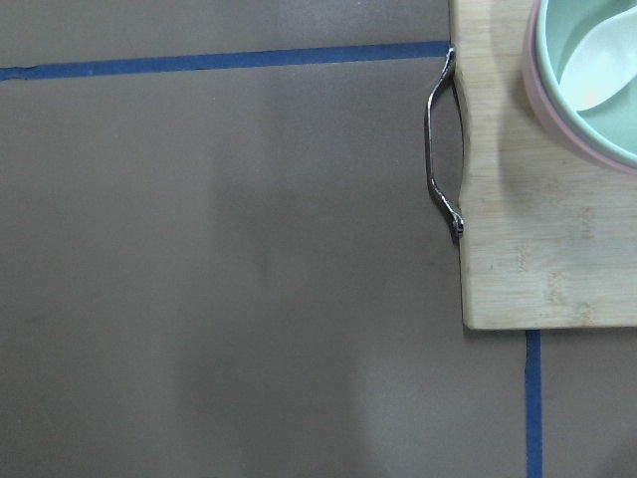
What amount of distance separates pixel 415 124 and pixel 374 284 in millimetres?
108

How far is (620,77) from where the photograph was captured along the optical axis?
24.2 centimetres

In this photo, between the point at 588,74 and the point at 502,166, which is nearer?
the point at 588,74

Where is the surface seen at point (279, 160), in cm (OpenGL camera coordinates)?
(-2.6, 5.1, -30.7)

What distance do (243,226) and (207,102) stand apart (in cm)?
8.8

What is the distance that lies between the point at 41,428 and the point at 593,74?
41.4 centimetres

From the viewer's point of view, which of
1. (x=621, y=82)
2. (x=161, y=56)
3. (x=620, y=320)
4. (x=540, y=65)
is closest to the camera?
(x=540, y=65)

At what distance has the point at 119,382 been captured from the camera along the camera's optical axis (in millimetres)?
316

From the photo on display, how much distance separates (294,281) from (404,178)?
0.099 metres

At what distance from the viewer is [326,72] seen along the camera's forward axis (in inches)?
11.99

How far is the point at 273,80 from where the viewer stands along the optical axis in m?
0.307

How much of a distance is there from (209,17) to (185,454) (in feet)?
0.976

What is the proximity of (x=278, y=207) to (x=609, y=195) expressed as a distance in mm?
204

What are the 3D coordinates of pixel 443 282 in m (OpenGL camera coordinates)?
(0.081, -0.029, -0.299)

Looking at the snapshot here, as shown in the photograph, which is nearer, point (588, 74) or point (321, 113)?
point (588, 74)

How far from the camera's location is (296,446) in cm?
30.6

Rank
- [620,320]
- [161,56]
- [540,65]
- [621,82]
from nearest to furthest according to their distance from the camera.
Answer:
[540,65], [621,82], [620,320], [161,56]

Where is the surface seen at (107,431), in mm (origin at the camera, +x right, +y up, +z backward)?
(-146, -134, -316)

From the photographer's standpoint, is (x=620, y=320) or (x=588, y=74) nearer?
(x=588, y=74)

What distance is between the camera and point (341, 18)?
30.4 cm

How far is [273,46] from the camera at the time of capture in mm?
308

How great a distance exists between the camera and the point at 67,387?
0.319m

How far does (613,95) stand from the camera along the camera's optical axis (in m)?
0.245
